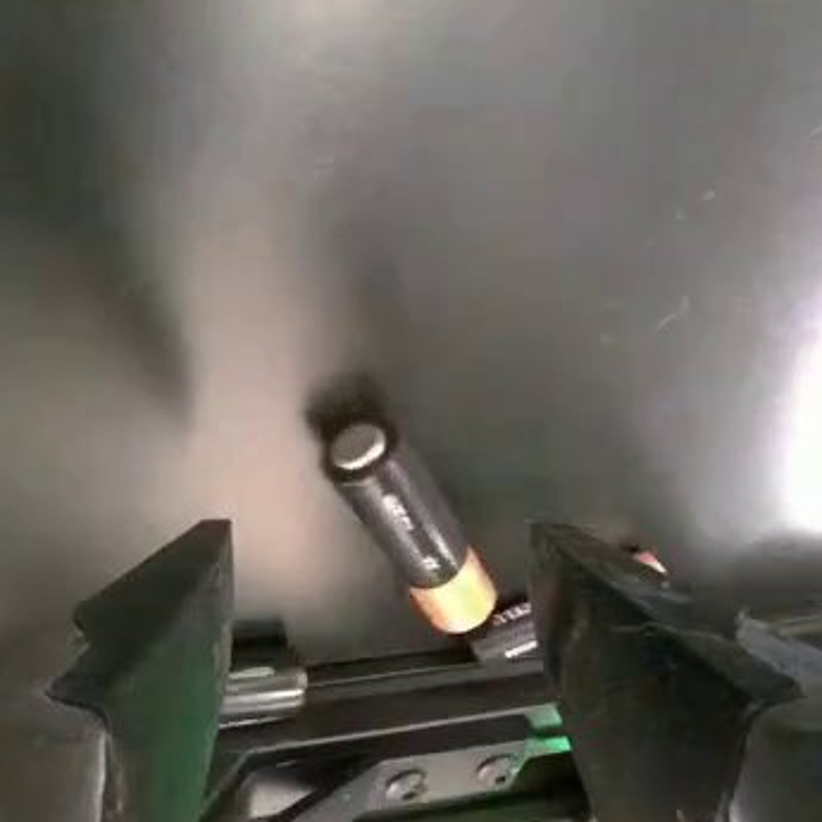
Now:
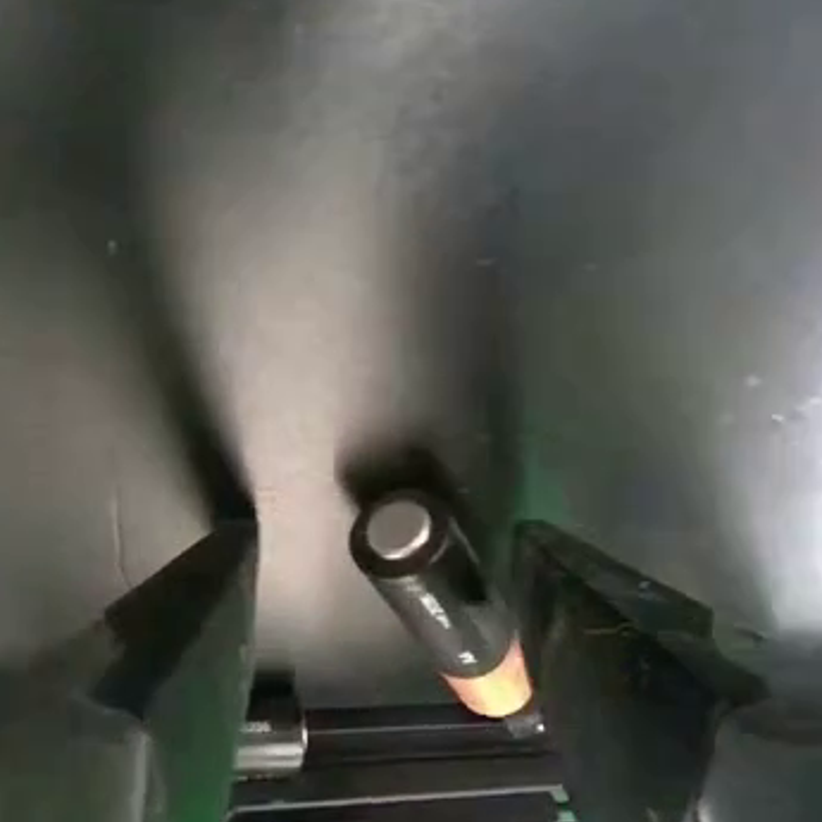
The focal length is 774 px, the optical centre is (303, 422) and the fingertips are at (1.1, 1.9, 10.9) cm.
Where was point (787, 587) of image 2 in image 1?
[707, 494]
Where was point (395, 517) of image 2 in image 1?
[354, 436]
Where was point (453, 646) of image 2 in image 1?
[415, 550]
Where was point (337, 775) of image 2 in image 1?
[335, 712]
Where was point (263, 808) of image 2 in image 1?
[272, 749]
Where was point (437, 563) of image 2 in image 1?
[393, 468]
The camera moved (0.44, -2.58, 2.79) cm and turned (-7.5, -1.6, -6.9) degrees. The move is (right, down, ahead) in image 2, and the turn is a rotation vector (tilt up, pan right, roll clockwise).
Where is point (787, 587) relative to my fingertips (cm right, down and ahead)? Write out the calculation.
Match in image 1: (707, 494)
Lens distortion: small
With the camera's turn undone = (707, 494) rotated by (7.5, 1.6, 6.9) degrees = (726, 443)
Shift in y = 443 - 587 = -144 px
Pixels from centre = 443 - 422 = 21 px
Depth = (focal length × move down - pixels from centre × move ahead) / shift = (774 × (-2.58) - 21 × 2.79) / (-144) = (-1996.92 - 58.59) / (-144) = -2055.51 / (-144) = 14.3 cm
Right of the camera = (x - centre x) × depth / focal length = (787 - 303) × 14.3 / 774 = 8.9 cm
Down from the camera = (y - centre y) × depth / focal length = (587 - 422) × 14.3 / 774 = 3.0 cm
From the fingertips = (right, down, depth) - fingertips = (8.9, 3.0, 14.3) - (1.1, 1.9, 10.9) = (7.8, 1.1, 3.4) cm
If I closed now, would that point be between the fingertips? no
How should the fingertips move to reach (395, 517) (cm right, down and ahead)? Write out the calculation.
Match in image 1: (354, 436)
Lens distortion: small
With the camera's turn undone = (354, 436) rotated by (7.5, 1.6, 6.9) degrees = (380, 342)
Shift in y = 342 - 517 = -175 px
Pixels from centre = 342 - 422 = -80 px
Depth = (focal length × move down - pixels from centre × move ahead) / shift = (774 × (-2.58) - (-80) × 2.79) / (-175) = (-1996.92 - (-223.2)) / (-175) = -1773.72 / (-175) = 10.1 cm
Right of the camera = (x - centre x) × depth / focal length = (395 - 303) × 10.1 / 774 = 1.2 cm
Down from the camera = (y - centre y) × depth / focal length = (517 - 422) × 10.1 / 774 = 1.2 cm
From the fingertips = (right, down, depth) - fingertips = (1.2, 1.2, 10.1) - (1.1, 1.9, 10.9) = (0.1, -0.7, -0.8) cm
If I closed now, would that point be between the fingertips? yes
